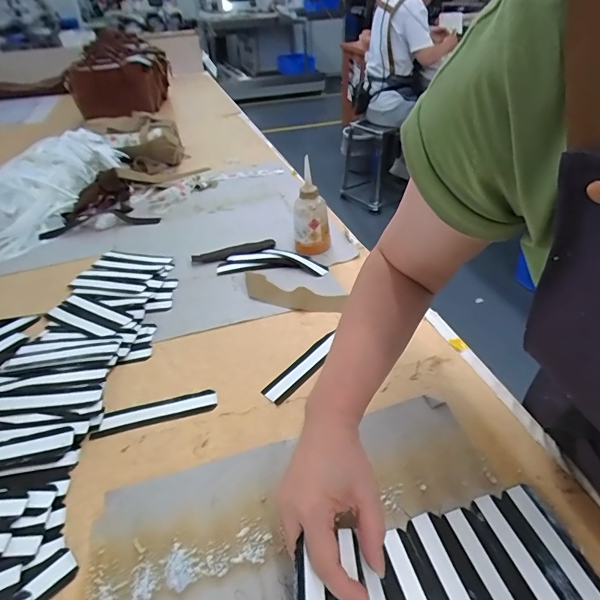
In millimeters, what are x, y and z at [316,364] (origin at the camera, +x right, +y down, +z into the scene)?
(21, 82, 515)

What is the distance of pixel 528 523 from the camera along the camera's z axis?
1.167ft

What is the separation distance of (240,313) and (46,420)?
27.2 centimetres

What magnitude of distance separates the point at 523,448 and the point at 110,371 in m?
0.48

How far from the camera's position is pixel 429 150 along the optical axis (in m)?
0.26

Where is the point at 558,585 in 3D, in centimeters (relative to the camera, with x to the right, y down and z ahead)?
(20.4, 22.5, 32.0)

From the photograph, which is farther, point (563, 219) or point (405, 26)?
point (405, 26)

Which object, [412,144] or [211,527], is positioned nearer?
[412,144]

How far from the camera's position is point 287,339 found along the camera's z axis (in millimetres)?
557

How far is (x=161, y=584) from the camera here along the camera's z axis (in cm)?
33.5

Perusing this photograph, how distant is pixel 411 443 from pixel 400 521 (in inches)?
3.06

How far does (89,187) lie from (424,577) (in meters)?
0.93

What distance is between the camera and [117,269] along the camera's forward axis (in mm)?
706

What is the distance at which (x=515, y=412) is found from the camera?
445 mm

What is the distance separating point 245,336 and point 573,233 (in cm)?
43.2

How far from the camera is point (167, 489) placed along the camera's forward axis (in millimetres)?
395

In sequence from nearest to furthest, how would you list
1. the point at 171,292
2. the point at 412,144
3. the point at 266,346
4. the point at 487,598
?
the point at 412,144 → the point at 487,598 → the point at 266,346 → the point at 171,292

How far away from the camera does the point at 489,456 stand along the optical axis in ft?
1.33

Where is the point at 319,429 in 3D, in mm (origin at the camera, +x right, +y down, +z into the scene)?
(16, 107, 336)

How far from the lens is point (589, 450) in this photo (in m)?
0.34

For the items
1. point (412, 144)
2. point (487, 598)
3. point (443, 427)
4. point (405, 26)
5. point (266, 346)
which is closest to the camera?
point (412, 144)

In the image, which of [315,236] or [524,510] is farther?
[315,236]

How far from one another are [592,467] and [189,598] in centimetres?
35.9
